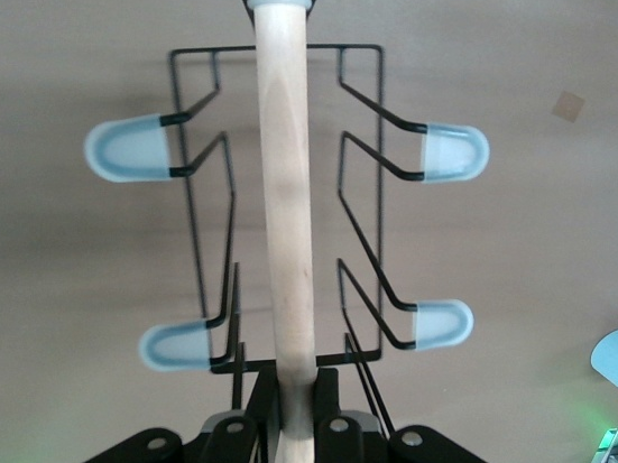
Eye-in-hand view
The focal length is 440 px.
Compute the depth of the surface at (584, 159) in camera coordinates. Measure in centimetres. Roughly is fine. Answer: I'd estimate 44 centimetres.
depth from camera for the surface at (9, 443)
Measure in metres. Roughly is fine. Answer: It's about 0.47 metres away.
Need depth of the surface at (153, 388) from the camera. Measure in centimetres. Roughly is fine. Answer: Its depth is about 47 centimetres.
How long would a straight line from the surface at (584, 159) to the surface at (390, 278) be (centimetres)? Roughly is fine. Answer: I get 24 centimetres.
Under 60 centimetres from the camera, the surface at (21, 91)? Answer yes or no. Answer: Yes
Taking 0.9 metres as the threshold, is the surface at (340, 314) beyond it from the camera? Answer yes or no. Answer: No
